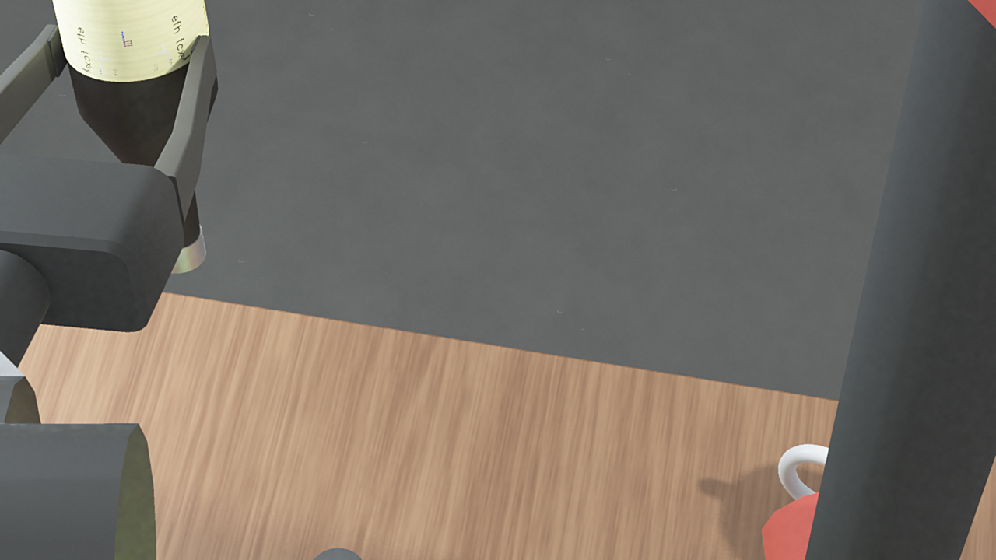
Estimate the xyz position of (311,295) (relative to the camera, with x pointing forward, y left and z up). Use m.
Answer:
(2.100, 0.176, -0.014)

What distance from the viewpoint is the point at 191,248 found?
1254 millimetres

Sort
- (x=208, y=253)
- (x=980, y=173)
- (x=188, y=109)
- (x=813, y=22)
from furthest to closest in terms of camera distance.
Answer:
(x=813, y=22)
(x=208, y=253)
(x=188, y=109)
(x=980, y=173)

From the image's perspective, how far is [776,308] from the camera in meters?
2.102

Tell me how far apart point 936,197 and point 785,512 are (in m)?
0.385

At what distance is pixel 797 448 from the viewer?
1.231m

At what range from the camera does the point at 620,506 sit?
1289 millimetres

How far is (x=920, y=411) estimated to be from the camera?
876 millimetres

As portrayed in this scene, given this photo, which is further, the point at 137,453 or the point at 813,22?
the point at 813,22

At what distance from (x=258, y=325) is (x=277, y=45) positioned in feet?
3.122

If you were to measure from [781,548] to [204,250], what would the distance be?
377 millimetres

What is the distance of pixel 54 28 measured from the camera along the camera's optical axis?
3.824 feet

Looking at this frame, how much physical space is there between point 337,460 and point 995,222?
614 millimetres

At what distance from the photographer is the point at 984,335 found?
2.704ft

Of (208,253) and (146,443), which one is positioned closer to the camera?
(146,443)

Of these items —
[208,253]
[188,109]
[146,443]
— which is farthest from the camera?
[208,253]

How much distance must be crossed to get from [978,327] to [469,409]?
0.542 meters

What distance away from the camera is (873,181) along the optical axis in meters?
2.184

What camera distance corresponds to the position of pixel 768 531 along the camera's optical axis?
113.4cm

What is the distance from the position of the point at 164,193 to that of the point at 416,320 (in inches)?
41.41

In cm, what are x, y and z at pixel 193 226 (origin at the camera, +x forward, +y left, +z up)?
(124.9, 17.1, 3.0)

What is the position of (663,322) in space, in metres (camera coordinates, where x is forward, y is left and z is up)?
(2.091, -0.155, -0.040)
